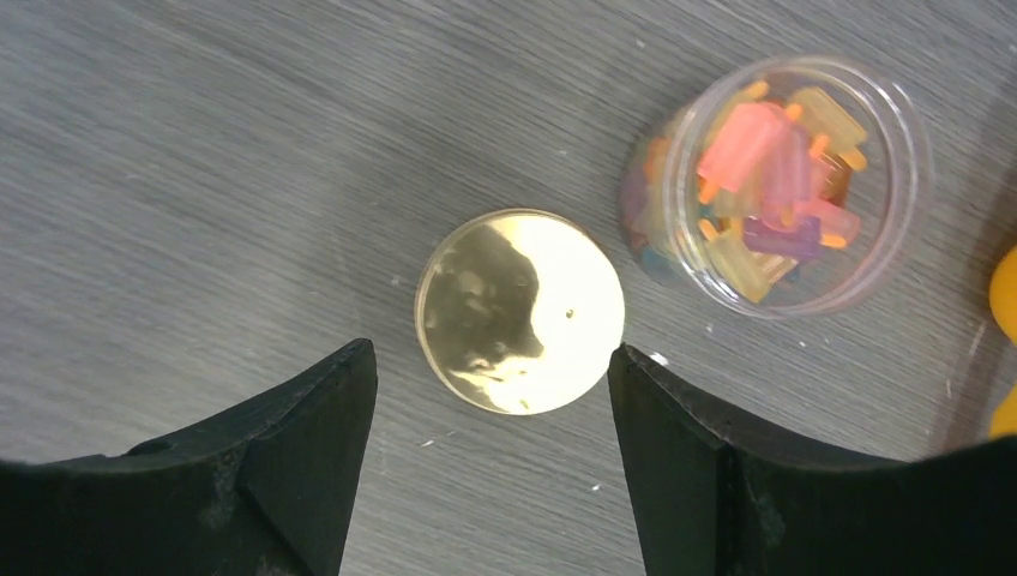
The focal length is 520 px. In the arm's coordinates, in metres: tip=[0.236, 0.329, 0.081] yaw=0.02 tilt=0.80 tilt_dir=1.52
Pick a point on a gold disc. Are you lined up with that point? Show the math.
Gold disc: at (521, 300)
Going straight down, the gripper lands at: (483, 327)
Offset right in the picture ≈ 0.015 m
Offset up in the picture ≈ 0.012 m
Picture right, in the arm's axes = (cos(yaw), sin(yaw)) = (cos(0.02), sin(0.02)) = (1.000, 0.020)
Picture up, in the arm's axes = (-sin(yaw), cos(yaw)) = (-0.020, 1.000)
Move = offset right × picture right + offset up × picture up = 0.015 × (1.000, 0.020) + 0.012 × (-0.020, 1.000) = (0.015, 0.012) m
Target = tip + move = (0.236, 0.329) + (0.015, 0.012) = (0.251, 0.341) m
Distance to move = √(0.015² + 0.012²) = 0.019 m
Lined up (within 0.02 m)? 0.019 < 0.02, so yes
